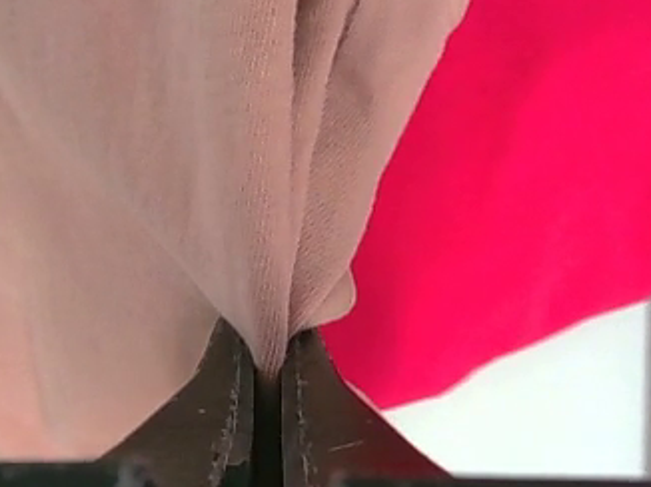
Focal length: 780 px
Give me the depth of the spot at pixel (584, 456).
42.5 centimetres
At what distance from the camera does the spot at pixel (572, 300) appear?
31.9 centimetres
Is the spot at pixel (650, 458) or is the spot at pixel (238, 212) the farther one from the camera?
the spot at pixel (650, 458)
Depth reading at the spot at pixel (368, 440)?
9.4 centimetres
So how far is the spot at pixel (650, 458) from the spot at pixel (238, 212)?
38.2 centimetres
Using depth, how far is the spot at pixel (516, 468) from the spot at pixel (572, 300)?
12.5 centimetres
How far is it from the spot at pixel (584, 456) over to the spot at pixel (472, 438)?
8.0 centimetres
